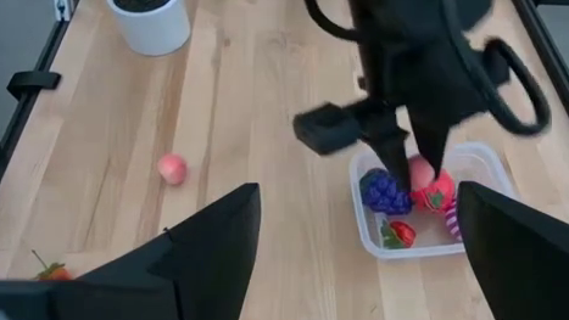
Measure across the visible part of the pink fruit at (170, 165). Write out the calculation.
Actual span: about 3.4 cm
Opposite edges: (162, 157), (183, 179)
Apparent span = sqrt((183 - 162)^2 + (179 - 157)^2) = 30 px
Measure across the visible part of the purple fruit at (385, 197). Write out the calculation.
Actual span: about 5.9 cm
Opposite edges: (363, 175), (402, 214)
Apparent span = sqrt((402 - 363)^2 + (214 - 175)^2) = 55 px
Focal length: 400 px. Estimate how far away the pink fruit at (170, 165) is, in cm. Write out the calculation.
Distance = focal length * actual span / apparent span = 400 * 3.4 / 30 = 45.3 cm
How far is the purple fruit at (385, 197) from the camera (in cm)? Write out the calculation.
Distance = focal length * actual span / apparent span = 400 * 5.9 / 55 = 42.9 cm
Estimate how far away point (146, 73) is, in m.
0.543
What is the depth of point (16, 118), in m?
0.490
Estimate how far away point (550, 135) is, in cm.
53.3
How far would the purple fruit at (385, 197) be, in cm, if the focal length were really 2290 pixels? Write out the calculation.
Distance = focal length * actual span / apparent span = 2290 * 5.9 / 55 = 245.7 cm
